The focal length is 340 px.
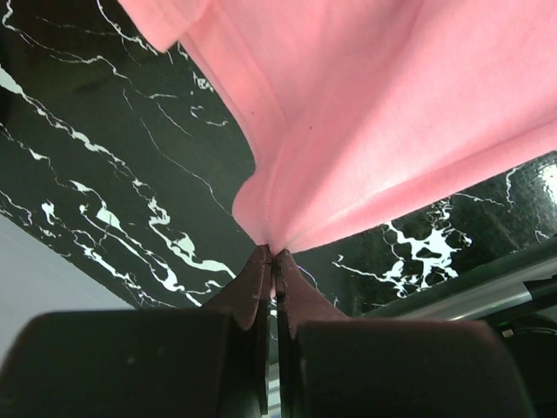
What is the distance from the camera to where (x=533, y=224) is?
0.221 metres

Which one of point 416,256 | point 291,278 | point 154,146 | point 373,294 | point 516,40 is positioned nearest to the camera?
point 291,278

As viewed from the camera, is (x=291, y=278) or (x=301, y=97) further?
(x=301, y=97)

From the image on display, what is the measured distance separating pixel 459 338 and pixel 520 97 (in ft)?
0.596

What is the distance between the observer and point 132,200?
246mm

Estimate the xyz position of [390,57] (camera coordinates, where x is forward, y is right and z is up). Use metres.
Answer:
(0.161, 0.053, 0.074)

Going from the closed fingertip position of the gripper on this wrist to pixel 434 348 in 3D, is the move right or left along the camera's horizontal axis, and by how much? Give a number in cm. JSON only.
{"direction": "right", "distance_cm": 1.6}

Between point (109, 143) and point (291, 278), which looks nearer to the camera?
point (291, 278)

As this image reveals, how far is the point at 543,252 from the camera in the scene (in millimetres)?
234

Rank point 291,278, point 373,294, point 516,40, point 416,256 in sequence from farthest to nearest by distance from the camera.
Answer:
point 373,294, point 416,256, point 516,40, point 291,278

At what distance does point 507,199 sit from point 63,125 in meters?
0.288

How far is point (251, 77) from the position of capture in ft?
0.612

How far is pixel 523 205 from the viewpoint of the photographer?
213mm

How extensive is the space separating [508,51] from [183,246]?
23.5 cm

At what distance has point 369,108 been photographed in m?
0.166

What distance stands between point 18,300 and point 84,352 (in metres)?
0.335

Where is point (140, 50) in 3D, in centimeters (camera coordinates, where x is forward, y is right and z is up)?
(18.6, -7.7, 8.9)

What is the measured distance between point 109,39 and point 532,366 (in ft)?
1.112

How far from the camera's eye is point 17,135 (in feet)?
0.741

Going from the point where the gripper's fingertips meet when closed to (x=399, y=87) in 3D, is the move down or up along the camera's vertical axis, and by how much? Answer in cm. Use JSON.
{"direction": "up", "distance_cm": 7.9}

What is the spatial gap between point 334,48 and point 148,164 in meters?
0.139

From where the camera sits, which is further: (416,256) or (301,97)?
(416,256)

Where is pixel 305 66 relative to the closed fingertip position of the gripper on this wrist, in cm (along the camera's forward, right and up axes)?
(3.0, 1.6, 9.7)

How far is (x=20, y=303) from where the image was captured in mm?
287

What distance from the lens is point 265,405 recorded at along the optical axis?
76mm

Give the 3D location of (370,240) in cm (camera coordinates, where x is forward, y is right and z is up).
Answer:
(24.2, 6.5, -2.0)

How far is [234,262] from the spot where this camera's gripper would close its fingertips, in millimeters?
127
